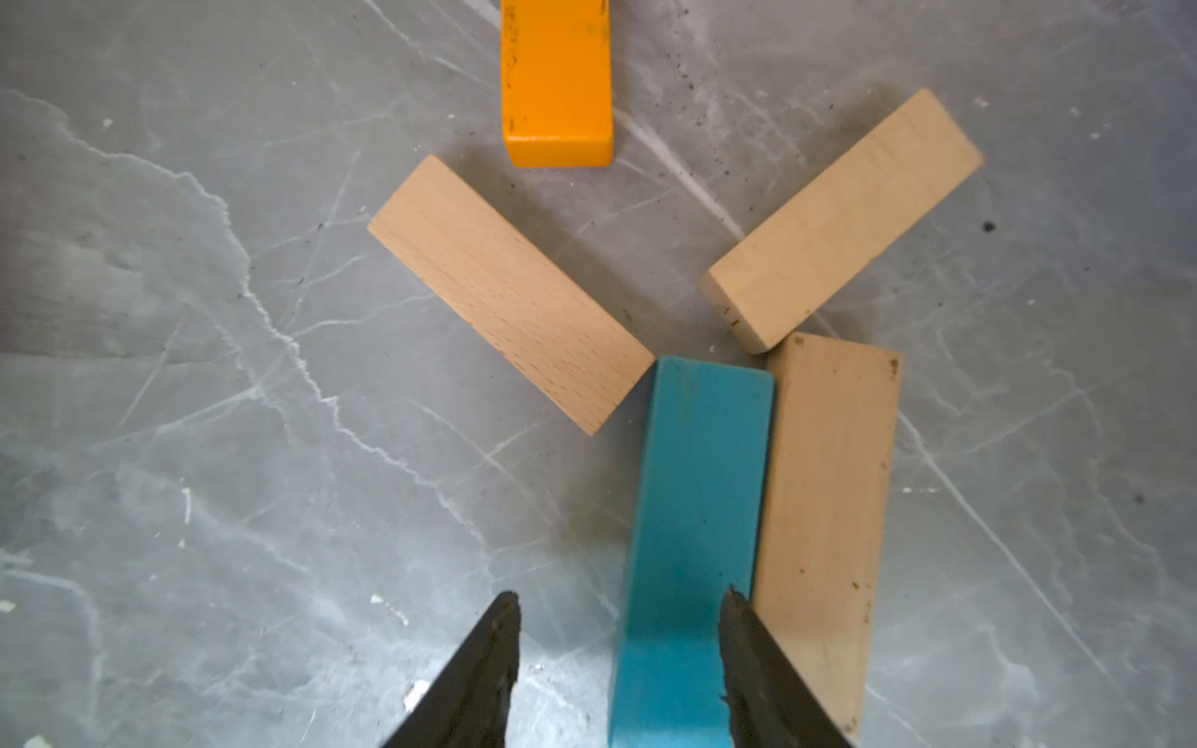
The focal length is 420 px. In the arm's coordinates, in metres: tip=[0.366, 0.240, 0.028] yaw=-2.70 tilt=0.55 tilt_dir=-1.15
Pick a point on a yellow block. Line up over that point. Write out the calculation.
Yellow block: at (558, 126)
Going straight down, the gripper lands at: (611, 577)
Offset right in the image ≈ -0.014 m
Offset up in the image ≈ 0.111 m
Image right, in the arm's axes = (cos(yaw), sin(yaw)) = (cos(-2.70), sin(-2.70)) = (-0.904, -0.427)
Image up, in the arm's axes = (-sin(yaw), cos(yaw)) = (0.427, -0.904)
Move = offset right * image right + offset up * image up = -0.014 * (-0.904, -0.427) + 0.111 * (0.427, -0.904) = (0.060, -0.094) m
New position = tip + move = (0.366, 0.240) + (0.060, -0.094) = (0.426, 0.146) m
Distance to move = sqrt(0.060^2 + (-0.094)^2) = 0.112 m
Already lined up (within 0.02 m)? 0.112 >= 0.02, so no
